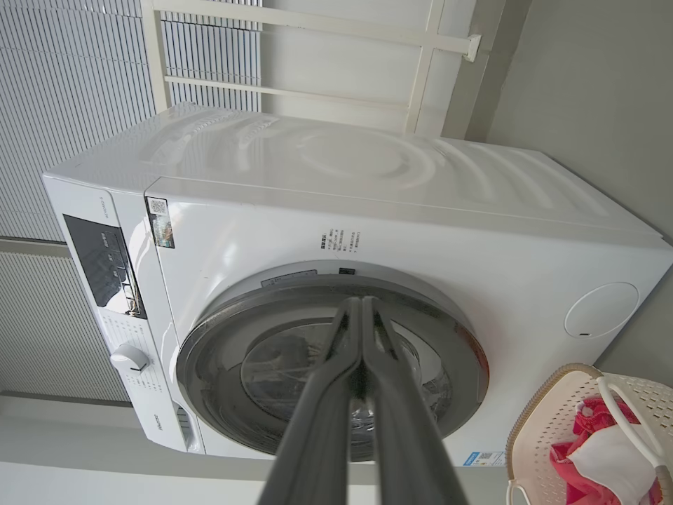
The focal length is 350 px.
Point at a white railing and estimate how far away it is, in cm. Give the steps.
Pixel: (427, 39)
Endpoints: (149, 66), (429, 66)
Size in pixels = 429 - 149 = 280 px
Physical size ~ 78.8 cm
Distance = focal length * physical size / size in pixels = 350 * 78.8 / 280 = 98.5 cm
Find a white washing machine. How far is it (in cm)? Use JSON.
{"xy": [243, 216], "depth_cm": 38.2}
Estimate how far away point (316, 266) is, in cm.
40.2
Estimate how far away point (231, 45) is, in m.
1.008
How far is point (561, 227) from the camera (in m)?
0.412
